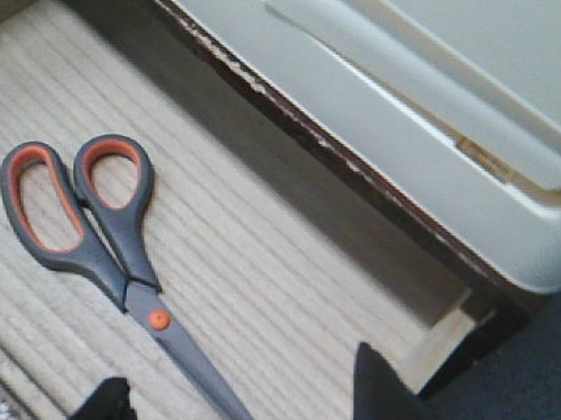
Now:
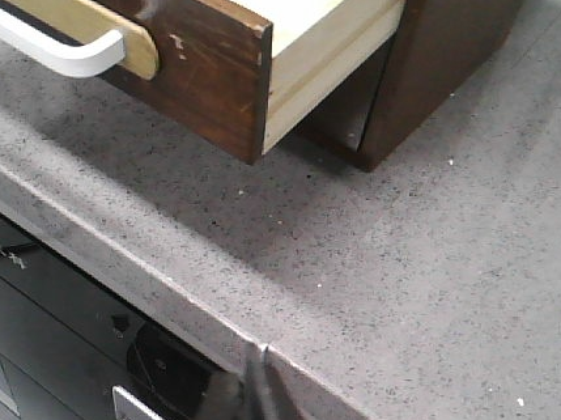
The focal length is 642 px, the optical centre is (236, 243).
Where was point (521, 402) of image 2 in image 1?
out of view
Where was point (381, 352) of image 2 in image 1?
out of view
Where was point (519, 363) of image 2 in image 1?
out of view
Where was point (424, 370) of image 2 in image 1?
out of view
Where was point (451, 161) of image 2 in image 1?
out of view
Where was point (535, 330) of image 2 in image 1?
out of view
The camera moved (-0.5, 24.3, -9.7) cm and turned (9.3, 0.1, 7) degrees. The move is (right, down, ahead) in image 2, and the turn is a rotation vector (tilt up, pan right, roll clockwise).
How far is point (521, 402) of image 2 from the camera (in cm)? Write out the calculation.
Match in image 1: out of view, so can't triangulate
Estimated depth ≈ 36.7 cm
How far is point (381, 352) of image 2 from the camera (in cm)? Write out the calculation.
Match in image 1: out of view, so can't triangulate
Estimated depth ≈ 38.0 cm
